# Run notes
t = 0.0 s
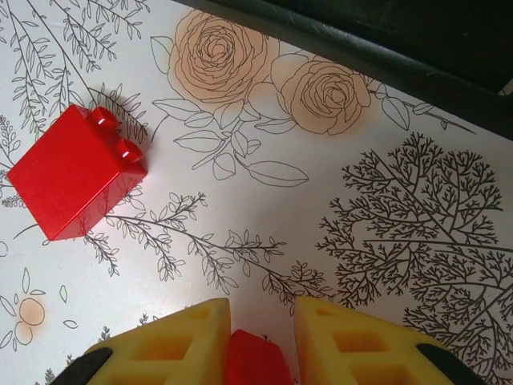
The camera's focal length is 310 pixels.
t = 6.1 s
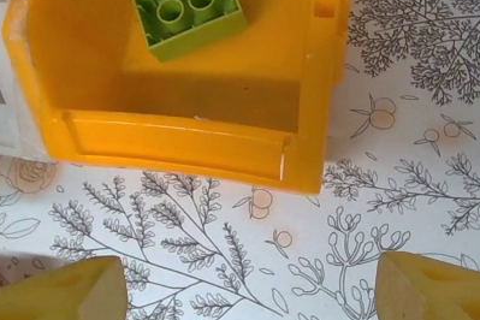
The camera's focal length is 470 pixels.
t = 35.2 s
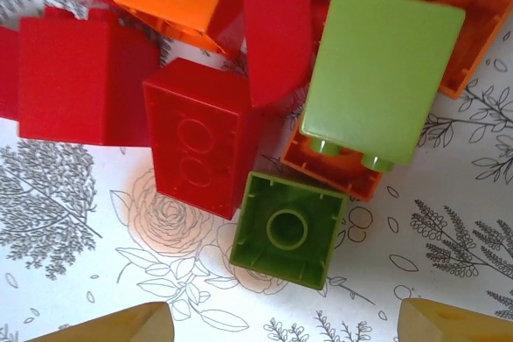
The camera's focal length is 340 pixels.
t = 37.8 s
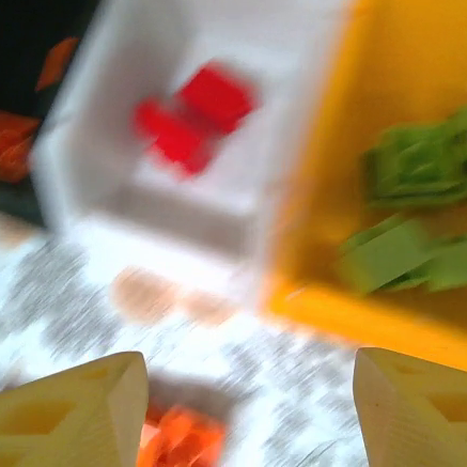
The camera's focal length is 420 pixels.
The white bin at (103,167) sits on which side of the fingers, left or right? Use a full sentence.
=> The side of the gripper that the white bin at (103,167) is on is the left.
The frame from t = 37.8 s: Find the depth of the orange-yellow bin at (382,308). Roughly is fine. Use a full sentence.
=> The z-distance from the camera to the orange-yellow bin at (382,308) is 0.19 m.
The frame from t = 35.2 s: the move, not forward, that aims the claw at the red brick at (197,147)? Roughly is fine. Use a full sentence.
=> The sideways and vertical offset from the gripper's axis to the red brick at (197,147) is 0.03 m left and 0.04 m up.
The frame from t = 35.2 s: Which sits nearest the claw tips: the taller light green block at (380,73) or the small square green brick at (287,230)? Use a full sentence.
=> Between the taller light green block at (380,73) and the small square green brick at (287,230), the end effector is closest to the small square green brick.
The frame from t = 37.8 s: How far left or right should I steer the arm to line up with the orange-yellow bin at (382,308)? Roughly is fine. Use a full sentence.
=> The side-to-side move that centers the gripper on the orange-yellow bin at (382,308) is 0.06 m right.
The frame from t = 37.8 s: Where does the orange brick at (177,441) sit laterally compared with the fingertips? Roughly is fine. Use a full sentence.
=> The arm's lateral step to align the jaws with the orange brick at (177,441) is 0.03 m left.
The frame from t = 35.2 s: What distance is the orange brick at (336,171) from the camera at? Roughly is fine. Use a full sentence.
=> Seen from the camera, the orange brick at (336,171) lies at a depth of 0.11 m.
